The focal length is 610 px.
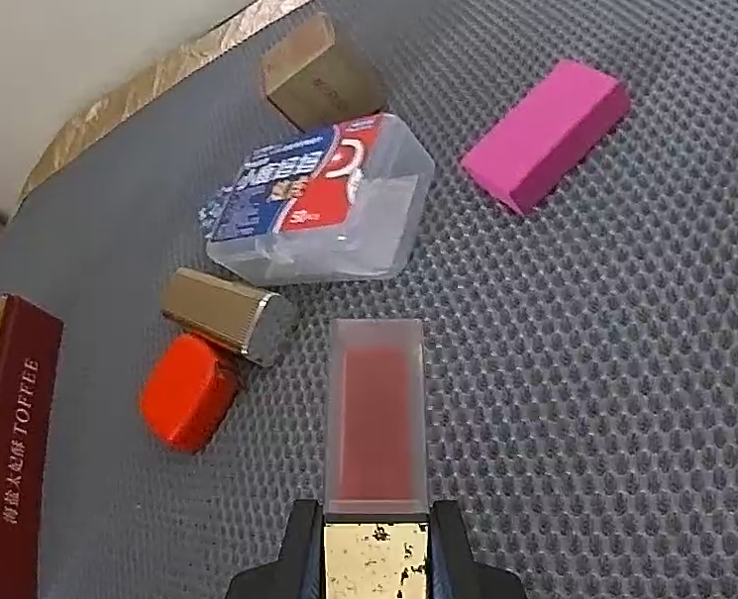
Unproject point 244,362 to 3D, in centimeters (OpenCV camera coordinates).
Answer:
(-5.8, 2.9, 27.7)

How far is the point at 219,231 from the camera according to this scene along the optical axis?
27.7 centimetres

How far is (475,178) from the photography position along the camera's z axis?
0.230 metres

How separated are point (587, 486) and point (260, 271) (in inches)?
6.62

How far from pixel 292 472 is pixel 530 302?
0.110 metres

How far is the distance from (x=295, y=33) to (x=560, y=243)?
188 mm

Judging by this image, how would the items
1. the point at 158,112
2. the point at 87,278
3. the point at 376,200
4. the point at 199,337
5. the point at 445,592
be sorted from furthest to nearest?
the point at 158,112, the point at 87,278, the point at 199,337, the point at 376,200, the point at 445,592

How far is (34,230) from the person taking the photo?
625mm

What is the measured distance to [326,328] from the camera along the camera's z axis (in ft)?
0.833

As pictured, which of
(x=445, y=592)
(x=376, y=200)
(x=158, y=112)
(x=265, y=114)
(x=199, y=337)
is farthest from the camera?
(x=158, y=112)

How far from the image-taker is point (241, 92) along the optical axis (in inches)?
16.84

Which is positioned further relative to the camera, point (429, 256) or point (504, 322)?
point (429, 256)

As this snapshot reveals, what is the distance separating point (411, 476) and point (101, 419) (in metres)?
0.288

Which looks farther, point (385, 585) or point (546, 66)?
point (546, 66)

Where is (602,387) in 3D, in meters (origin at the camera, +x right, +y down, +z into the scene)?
(0.071, 0.026, 0.174)

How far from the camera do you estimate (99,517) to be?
0.296 meters

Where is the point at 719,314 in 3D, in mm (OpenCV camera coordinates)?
(103, 2, 159)

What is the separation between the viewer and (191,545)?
245 mm

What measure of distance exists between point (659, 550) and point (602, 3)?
0.781 ft

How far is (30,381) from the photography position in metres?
0.378

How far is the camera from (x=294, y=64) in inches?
11.19

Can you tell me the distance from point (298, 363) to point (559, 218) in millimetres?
121

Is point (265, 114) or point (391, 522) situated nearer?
point (391, 522)
